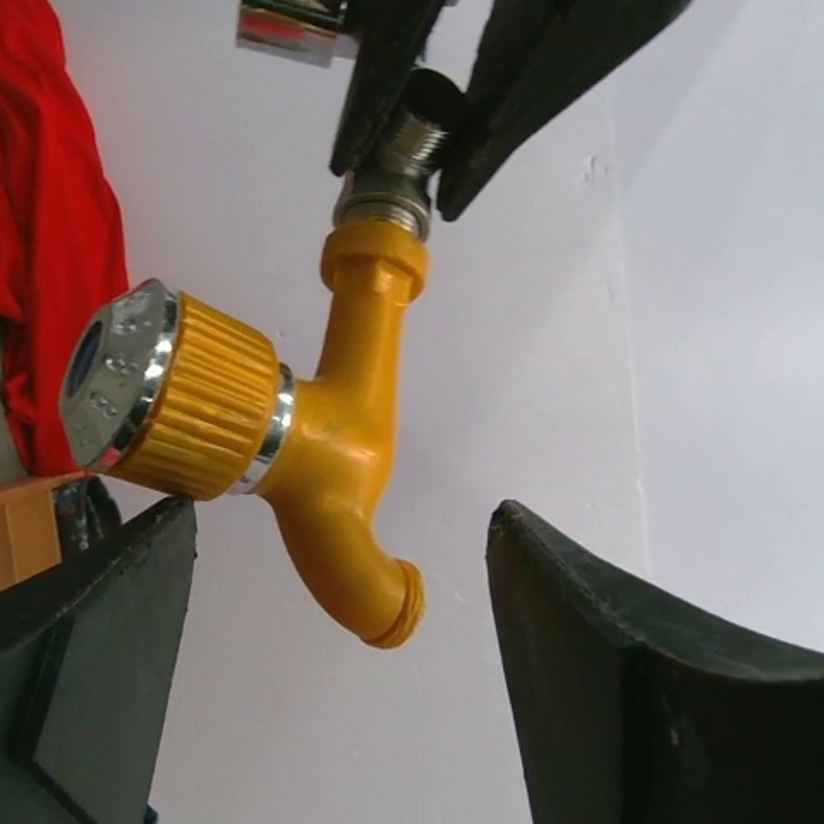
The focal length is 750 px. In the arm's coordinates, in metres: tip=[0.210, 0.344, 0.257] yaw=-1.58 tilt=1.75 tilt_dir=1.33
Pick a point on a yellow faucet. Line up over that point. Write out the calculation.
Yellow faucet: pixel (318, 421)
Spot straight below the gripper: (334, 511)
Error right in the picture ≈ -0.017 m
Error up in the picture ≈ -0.007 m, ignoring height (the point only appears above the landing spot because of the viewpoint)
Picture right, in the arm's axes = (cos(yaw), sin(yaw)) = (cos(-1.58), sin(-1.58)) = (-0.009, -1.000)
Picture up, in the arm's axes = (-sin(yaw), cos(yaw)) = (1.000, -0.009)
Move = error right × picture right + error up × picture up = -0.017 × (-0.009, -1.000) + (-0.007) × (1.000, -0.009) = (-0.007, 0.017) m
Goal = tip + move = (0.210, 0.344) + (-0.007, 0.017) = (0.203, 0.361) m
Length of the move = √((-0.007)² + 0.017²) = 0.018 m
Lined up before the move (within 0.02 m)? 0.018 < 0.02, so yes
